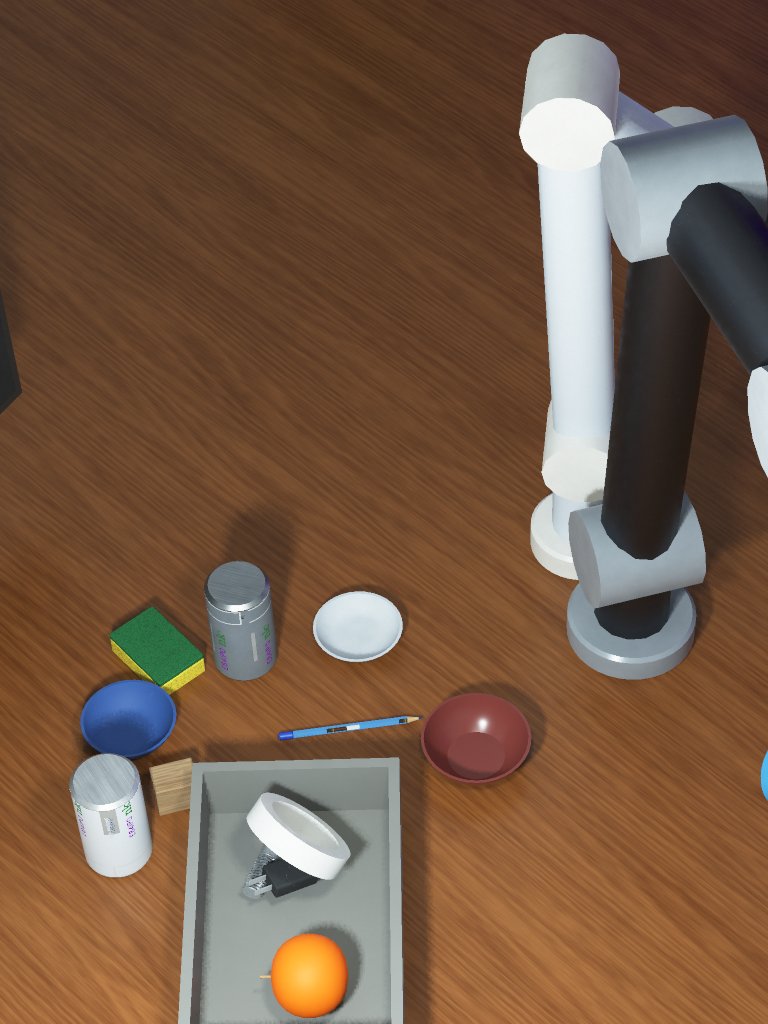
Question: For this image, determine the depth of the sponge at (157, 651). Give it in m. Leave out the unit.
Answer: 2.44

Question: the depth at the block at (172, 785)? Give it in m. Leave out the unit.
Answer: 2.32

Question: How far into the scene is the can at (111, 814), counting from the camera? Give it in m. Leave out the unit.
Answer: 2.21

Question: checking depth order, the spot at pixel (131, 916) or the spot at pixel (254, 486) nearer the camera?
Answer: spot at pixel (131, 916)

Question: Estimate the real-world distance between the block at (172, 785) and the sponge at (157, 651). Give it in m. Leave out the unit.
Answer: 0.18

Question: what depth is the spot at pixel (685, 101) at
Give it in m. Leave out the unit.
Answer: 3.04

Question: Looking at this photo, what's the depth of the spot at pixel (494, 758)? Give it in m. Leave out the unit.
Answer: 2.37

